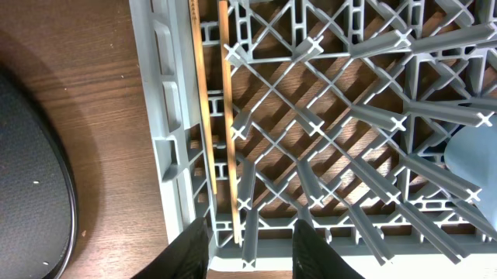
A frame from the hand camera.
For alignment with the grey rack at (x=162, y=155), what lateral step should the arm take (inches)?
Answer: Left 2.4 inches
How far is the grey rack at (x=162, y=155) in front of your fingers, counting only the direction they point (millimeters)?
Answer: About 85 millimeters
